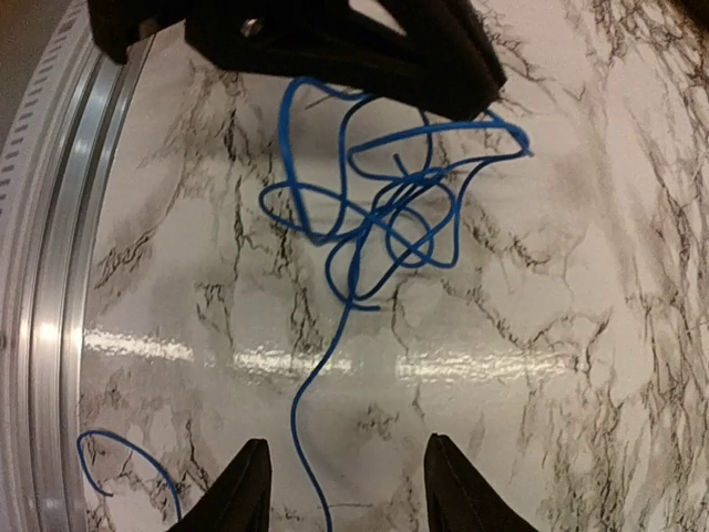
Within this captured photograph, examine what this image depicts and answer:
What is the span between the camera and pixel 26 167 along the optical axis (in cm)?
19.0

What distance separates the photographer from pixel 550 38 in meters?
0.179

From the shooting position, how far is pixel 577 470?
13.0 cm

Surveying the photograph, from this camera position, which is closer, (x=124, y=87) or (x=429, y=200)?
(x=429, y=200)

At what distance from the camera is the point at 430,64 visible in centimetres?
8.4

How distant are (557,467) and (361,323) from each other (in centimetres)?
10.9

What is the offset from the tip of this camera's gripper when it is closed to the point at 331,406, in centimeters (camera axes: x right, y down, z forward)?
(-0.7, 0.5, 5.2)

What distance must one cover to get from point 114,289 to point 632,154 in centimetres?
27.6

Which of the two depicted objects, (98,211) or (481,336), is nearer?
(481,336)

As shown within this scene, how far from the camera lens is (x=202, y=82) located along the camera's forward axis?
18.6 cm

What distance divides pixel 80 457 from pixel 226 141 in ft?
0.589

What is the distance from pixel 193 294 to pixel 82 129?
141 millimetres

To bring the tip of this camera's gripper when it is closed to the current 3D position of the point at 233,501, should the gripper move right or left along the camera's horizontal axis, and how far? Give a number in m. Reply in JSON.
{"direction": "left", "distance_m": 0.023}

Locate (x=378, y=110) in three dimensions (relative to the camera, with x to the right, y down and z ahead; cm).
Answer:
(1.6, -7.3, 17.3)

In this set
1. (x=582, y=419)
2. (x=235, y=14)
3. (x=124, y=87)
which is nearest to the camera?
(x=235, y=14)

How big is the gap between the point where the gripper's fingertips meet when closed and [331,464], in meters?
0.056

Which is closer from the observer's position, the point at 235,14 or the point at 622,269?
the point at 235,14

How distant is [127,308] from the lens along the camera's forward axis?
0.161 metres

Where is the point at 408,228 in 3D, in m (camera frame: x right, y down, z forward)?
(0.026, -0.014, 0.159)

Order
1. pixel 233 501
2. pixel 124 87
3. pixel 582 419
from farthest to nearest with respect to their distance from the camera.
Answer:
pixel 124 87, pixel 582 419, pixel 233 501

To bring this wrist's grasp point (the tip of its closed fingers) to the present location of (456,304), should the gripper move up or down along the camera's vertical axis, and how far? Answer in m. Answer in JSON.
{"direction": "up", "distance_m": 0.035}

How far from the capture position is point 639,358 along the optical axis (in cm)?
13.8

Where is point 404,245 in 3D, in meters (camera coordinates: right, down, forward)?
(0.025, -0.007, 0.158)

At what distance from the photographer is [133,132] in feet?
0.599

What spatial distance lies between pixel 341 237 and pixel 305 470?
98mm

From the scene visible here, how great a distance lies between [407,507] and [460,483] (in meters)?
0.085

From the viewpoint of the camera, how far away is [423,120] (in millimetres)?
169
